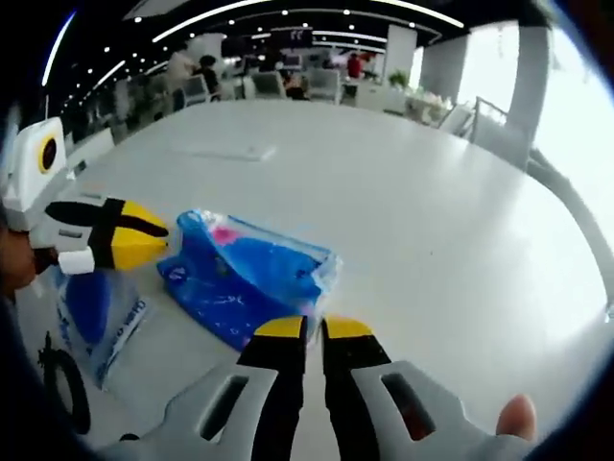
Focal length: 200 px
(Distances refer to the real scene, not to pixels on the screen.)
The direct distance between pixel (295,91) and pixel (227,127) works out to 1.936 m.
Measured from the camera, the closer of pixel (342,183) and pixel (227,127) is pixel (342,183).
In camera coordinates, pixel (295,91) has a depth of 1.932 m.
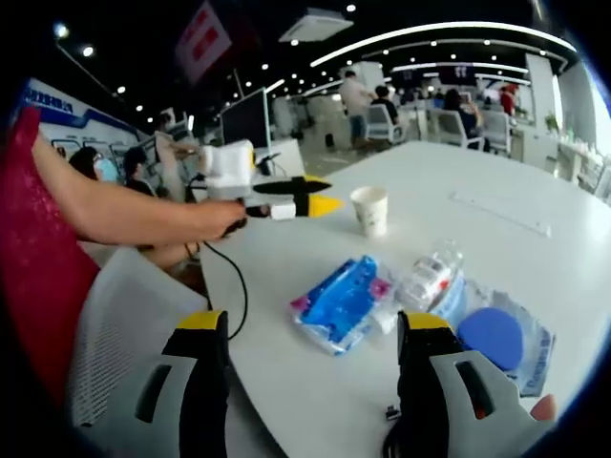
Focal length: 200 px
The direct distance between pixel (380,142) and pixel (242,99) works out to 2.455 m.
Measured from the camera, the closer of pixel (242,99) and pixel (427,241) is pixel (427,241).
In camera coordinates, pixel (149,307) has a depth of 0.202 m.
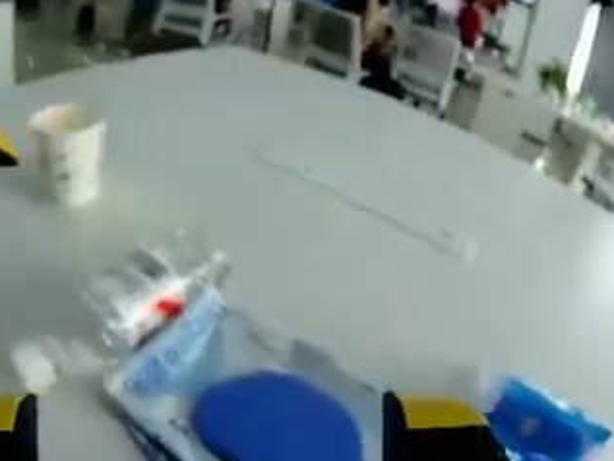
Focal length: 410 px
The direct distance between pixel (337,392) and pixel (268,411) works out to 0.050 m.
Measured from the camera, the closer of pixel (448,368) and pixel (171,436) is pixel (171,436).
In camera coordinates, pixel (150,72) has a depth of 0.735 m.
